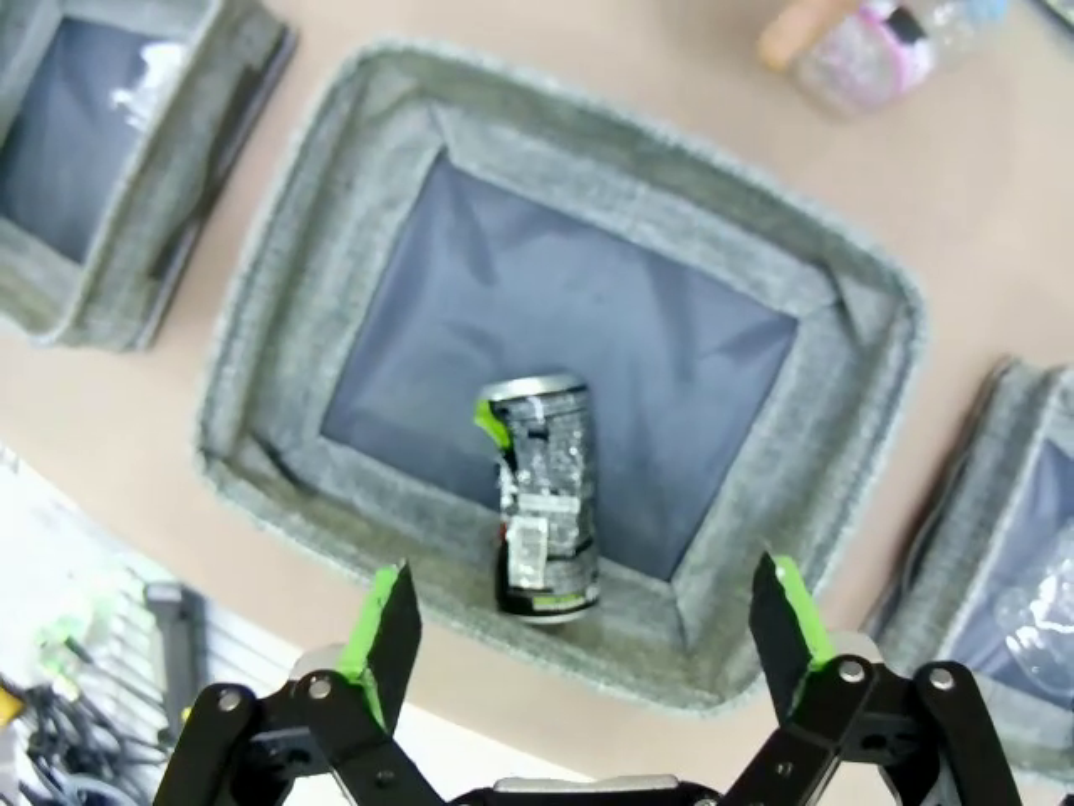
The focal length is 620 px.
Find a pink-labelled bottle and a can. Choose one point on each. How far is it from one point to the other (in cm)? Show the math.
Pink-labelled bottle: at (873, 41), depth ≈ 23.5 cm
Can: at (541, 494), depth ≈ 27.3 cm
Difference across the image ≈ 27.9 cm
Depth difference = 27.3 − 23.5 = 3.8 cm
Total distance = √(difference across the image² + depth difference²) = √(27.9² + 3.8²) = 28.2 cm
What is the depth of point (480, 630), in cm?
24.8
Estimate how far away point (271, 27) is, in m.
0.274
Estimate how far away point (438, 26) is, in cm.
29.8
